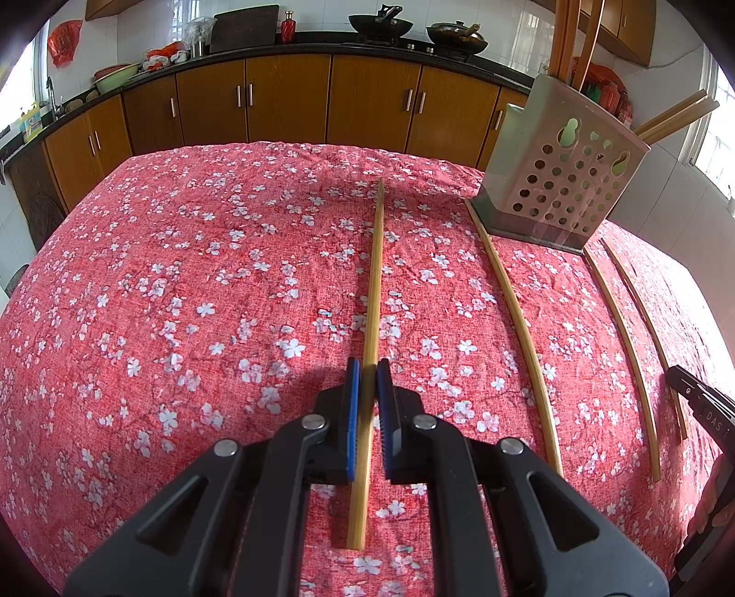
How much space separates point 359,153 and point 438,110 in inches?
41.88

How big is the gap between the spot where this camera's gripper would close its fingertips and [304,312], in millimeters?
46

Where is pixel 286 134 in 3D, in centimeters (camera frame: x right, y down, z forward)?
(-37.1, -76.6, 111.0)

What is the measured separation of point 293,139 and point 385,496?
4.518ft

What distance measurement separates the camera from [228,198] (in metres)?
0.208

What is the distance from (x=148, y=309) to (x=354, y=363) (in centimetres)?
12.9

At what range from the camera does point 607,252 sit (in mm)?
251

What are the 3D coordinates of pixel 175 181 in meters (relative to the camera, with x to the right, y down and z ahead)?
(-0.196, -0.122, 0.223)

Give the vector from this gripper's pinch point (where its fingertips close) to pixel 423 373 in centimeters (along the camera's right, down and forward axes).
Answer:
(2.8, 0.1, 0.3)

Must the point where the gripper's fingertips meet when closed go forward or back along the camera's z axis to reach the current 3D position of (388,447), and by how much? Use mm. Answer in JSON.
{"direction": "back", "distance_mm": 61}

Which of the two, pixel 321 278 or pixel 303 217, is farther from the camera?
pixel 303 217

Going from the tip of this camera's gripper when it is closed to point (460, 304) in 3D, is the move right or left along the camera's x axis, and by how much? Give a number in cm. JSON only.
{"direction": "right", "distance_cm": 5.7}

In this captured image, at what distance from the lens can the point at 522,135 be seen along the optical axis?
0.513 ft

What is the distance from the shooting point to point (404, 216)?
21.6 cm

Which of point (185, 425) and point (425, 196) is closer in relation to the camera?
point (185, 425)

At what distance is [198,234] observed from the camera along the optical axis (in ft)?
0.580

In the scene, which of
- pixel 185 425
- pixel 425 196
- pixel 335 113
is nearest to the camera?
pixel 185 425

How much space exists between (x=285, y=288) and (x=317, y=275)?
2.1cm

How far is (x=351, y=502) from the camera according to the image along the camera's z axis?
0.300 feet

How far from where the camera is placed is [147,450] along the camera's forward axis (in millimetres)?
86

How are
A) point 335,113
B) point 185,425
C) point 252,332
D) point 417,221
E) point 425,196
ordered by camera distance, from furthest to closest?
point 335,113 > point 425,196 > point 417,221 > point 252,332 > point 185,425

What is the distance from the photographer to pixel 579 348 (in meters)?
0.153

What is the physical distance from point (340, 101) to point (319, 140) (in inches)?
8.44

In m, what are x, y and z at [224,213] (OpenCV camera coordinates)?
(-0.111, -0.067, 0.194)

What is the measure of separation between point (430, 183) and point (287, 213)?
145 mm

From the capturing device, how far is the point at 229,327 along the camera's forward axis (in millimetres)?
135

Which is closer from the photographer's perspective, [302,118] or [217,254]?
[217,254]
